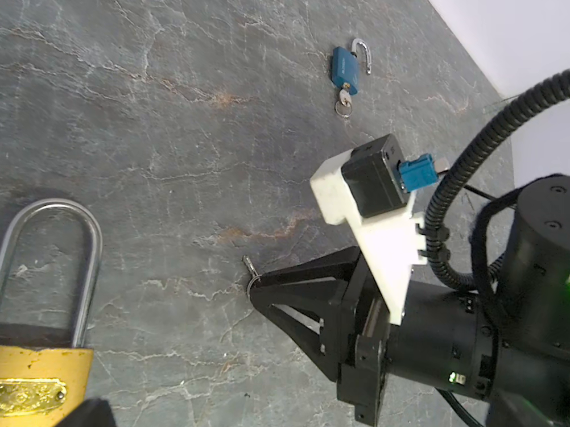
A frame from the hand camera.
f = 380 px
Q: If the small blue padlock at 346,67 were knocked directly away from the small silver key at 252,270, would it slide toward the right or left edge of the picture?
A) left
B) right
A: B)
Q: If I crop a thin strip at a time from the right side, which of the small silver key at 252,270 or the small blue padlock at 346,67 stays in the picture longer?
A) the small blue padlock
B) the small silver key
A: B)
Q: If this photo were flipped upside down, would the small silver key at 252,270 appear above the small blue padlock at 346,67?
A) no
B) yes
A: B)
